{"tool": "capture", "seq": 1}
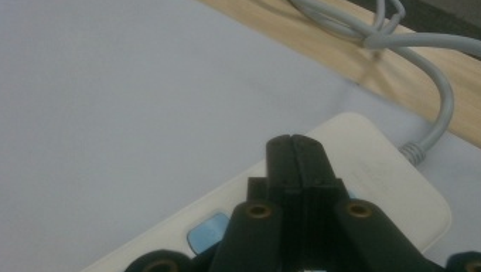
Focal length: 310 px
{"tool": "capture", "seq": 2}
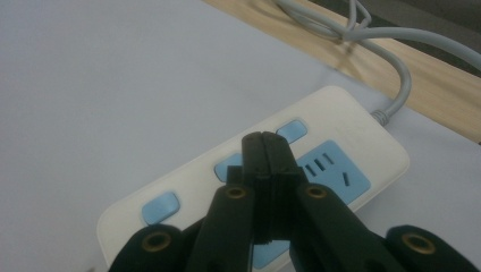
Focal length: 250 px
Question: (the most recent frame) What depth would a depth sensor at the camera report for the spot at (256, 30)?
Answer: The spot at (256, 30) appears at a camera distance of 23.4 cm.

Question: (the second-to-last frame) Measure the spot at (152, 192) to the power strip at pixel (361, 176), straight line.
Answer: A string stretched from the spot at (152, 192) to the power strip at pixel (361, 176) would measure 10.8 cm.

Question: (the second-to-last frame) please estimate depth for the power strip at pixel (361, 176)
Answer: The camera depth at the power strip at pixel (361, 176) is 13.5 cm.

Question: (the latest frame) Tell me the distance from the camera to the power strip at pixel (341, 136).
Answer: In camera coordinates, the power strip at pixel (341, 136) has a depth of 14.7 cm.

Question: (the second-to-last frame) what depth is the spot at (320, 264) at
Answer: The distance between the lens and the spot at (320, 264) is 7.8 cm.

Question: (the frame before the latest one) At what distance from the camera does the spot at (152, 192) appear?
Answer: The distance between the lens and the spot at (152, 192) is 16.8 cm.

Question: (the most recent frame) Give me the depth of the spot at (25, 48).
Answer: The spot at (25, 48) is at a depth of 21.5 cm.

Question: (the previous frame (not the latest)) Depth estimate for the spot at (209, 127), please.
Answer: The spot at (209, 127) lies at roughly 18.7 cm from the camera.

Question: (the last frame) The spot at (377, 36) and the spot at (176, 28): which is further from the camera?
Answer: Given the spot at (377, 36) and the spot at (176, 28), the farther one from the lens is the spot at (176, 28).

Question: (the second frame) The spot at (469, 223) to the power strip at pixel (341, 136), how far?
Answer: The estimated distance from the power strip at pixel (341, 136) to the spot at (469, 223) is 10.2 cm.

